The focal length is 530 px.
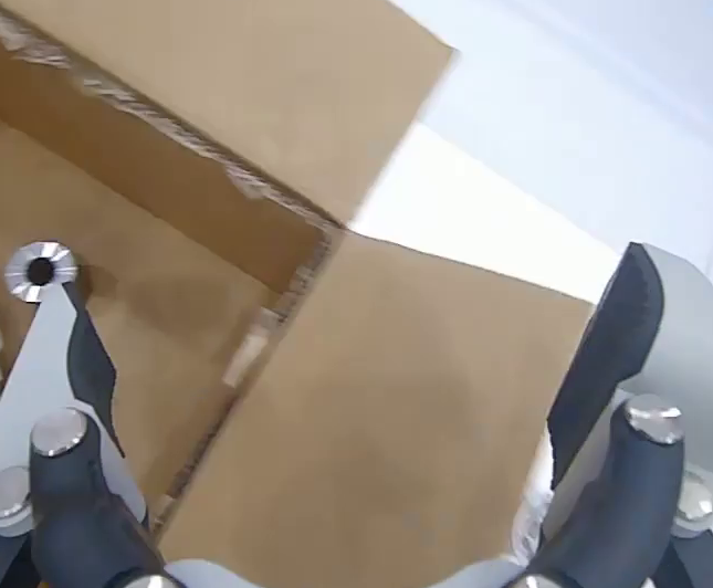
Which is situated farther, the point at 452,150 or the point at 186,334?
the point at 452,150

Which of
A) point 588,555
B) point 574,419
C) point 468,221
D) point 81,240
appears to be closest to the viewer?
point 588,555

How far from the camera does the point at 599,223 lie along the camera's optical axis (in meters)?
1.256

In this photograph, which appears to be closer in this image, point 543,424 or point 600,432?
point 600,432

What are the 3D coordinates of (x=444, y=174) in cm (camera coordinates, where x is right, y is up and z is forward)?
(7.7, 10.0, 45.4)

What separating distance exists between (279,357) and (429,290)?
68mm

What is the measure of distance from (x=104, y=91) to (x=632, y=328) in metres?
0.253

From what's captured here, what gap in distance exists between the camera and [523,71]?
1.290m

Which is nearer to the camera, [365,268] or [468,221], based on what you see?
[365,268]

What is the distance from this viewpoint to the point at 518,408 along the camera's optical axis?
0.617 ft

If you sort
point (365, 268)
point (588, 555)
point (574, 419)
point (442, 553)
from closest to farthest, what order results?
point (588, 555) < point (574, 419) < point (442, 553) < point (365, 268)

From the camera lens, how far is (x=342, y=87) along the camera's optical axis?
0.260m

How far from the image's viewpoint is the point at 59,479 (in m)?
0.079

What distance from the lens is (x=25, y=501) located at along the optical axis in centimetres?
8.1

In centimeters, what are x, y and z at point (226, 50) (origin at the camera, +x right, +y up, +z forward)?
(-6.4, 11.7, 25.0)

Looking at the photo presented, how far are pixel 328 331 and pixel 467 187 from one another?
0.898 feet

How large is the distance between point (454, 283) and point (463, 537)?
0.297 ft

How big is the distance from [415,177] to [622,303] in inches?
14.62

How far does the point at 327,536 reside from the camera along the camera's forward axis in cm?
19.1

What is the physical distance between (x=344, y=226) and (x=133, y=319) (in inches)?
7.51

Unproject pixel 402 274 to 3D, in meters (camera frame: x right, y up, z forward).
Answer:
(0.020, 0.007, 0.229)

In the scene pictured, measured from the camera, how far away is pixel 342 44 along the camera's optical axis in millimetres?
261

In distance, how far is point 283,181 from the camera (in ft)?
0.825
